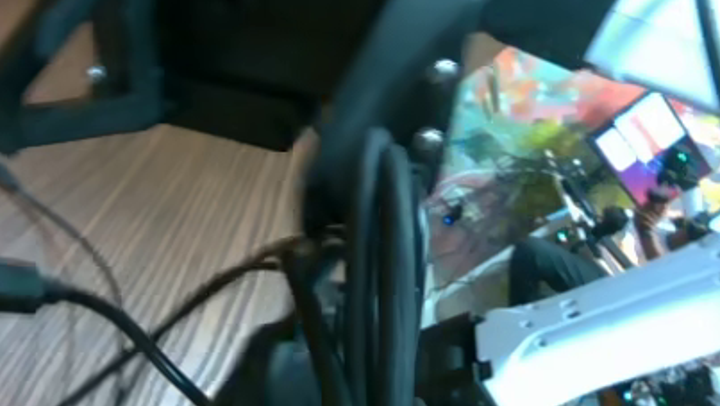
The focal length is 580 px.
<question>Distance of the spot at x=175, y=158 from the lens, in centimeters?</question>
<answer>52.6</answer>
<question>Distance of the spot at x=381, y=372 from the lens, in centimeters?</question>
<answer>7.9</answer>
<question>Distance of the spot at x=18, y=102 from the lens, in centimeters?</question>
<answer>14.1</answer>
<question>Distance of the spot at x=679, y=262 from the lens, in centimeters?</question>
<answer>33.7</answer>
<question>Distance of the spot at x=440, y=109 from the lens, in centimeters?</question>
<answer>17.1</answer>
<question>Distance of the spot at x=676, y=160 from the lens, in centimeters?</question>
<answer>197.9</answer>
